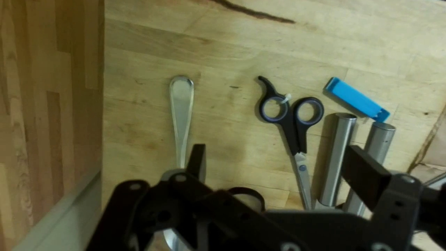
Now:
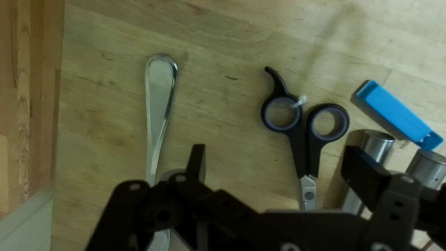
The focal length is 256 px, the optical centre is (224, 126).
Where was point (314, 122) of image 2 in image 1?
[299, 112]
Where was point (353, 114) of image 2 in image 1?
[325, 103]
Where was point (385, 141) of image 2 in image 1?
[350, 119]
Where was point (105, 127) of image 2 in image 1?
[140, 135]
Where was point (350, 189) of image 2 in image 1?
[330, 158]
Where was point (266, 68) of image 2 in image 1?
[259, 77]
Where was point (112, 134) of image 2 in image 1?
[146, 140]
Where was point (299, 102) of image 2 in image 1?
[286, 99]
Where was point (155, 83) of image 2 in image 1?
[177, 97]
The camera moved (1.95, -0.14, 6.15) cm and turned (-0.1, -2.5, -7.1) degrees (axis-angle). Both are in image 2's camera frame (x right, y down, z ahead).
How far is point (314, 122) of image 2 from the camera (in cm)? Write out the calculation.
Match in image 1: (299, 112)
Lens distortion: small
With the camera's turn undone = (299, 112) rotated by (0.1, 2.5, 7.1) degrees = (312, 122)
Shift in x = 312 - 314 = -2 px, too small to triangulate
Depth ~ 18.5 cm
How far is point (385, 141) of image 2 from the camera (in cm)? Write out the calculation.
Match in image 1: (350, 119)
Lens distortion: small
With the camera's turn undone = (350, 119) rotated by (0.1, 2.5, 7.1) degrees = (364, 135)
Shift in x = 364 - 385 = -21 px
Pixels from centre = 364 - 224 = 140 px
Depth = (focal length * move right - pixels from centre * move ahead) / shift = (256 * 1.95 - 140 * 6.15) / (-21) = (499.2 - 861) / (-21) = -361.8 / (-21) = 17.2 cm
